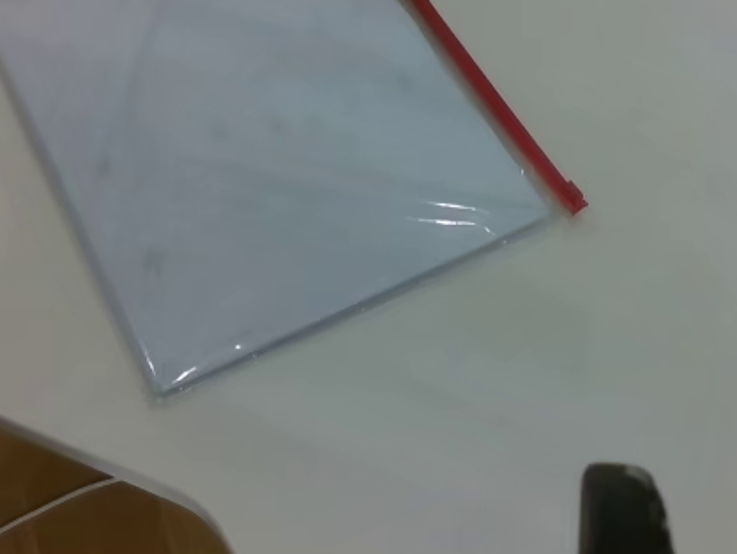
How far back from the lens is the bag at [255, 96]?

roughly 58.4 cm

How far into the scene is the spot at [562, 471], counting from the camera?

roughly 48.4 cm

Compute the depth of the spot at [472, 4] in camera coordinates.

roughly 62.1 cm

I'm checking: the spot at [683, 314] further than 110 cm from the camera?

no

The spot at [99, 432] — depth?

roughly 49.1 cm

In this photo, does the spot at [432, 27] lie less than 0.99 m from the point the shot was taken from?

yes

